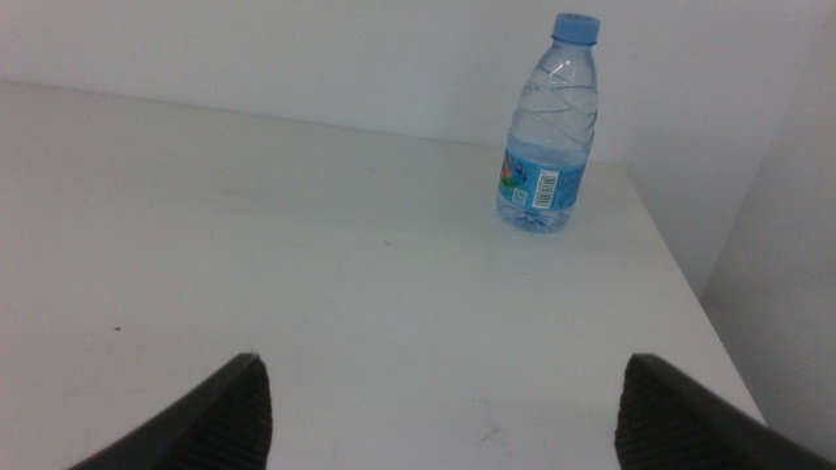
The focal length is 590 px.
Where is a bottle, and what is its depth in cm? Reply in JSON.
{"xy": [553, 123], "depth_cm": 44.4}
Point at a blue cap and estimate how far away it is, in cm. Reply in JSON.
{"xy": [576, 26], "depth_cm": 42.0}
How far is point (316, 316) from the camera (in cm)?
36.6
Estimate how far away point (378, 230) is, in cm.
46.3
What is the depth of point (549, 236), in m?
0.488
